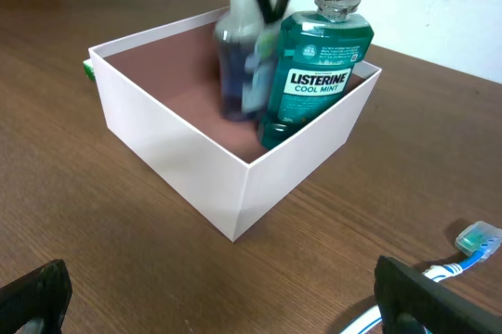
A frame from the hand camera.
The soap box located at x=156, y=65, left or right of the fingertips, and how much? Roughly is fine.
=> left: 7 centimetres
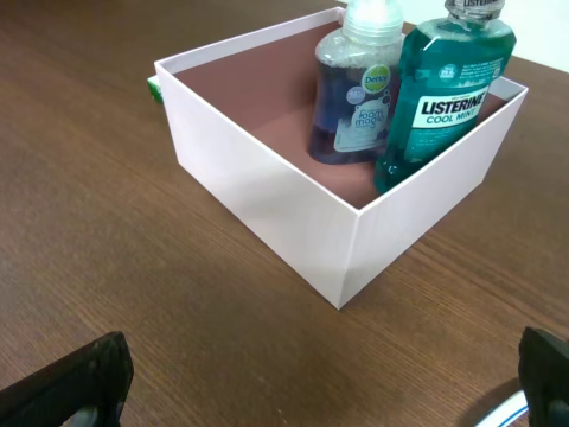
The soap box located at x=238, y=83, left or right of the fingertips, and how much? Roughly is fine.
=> left: 7 centimetres
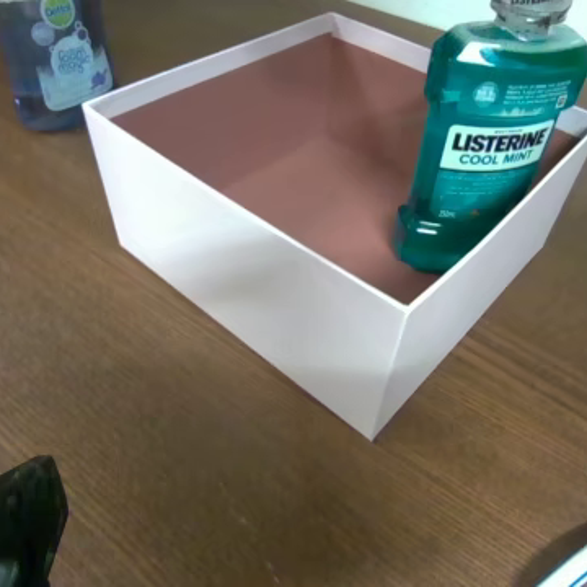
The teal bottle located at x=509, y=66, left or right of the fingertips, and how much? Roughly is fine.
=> right: 8 centimetres
